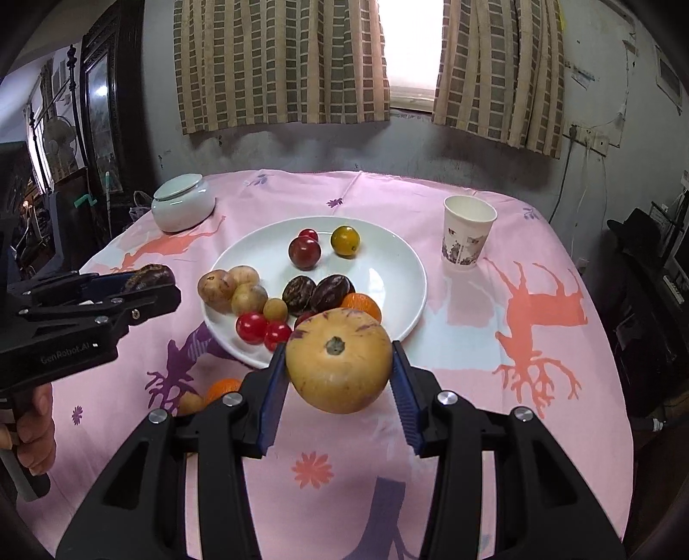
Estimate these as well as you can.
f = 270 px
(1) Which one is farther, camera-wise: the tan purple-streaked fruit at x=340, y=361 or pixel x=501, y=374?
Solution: pixel x=501, y=374
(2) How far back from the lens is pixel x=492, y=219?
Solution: 275 mm
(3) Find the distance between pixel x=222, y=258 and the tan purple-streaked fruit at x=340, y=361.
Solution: 279 mm
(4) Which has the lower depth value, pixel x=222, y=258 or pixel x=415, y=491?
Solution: pixel x=415, y=491
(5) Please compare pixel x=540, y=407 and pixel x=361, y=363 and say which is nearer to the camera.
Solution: pixel x=361, y=363
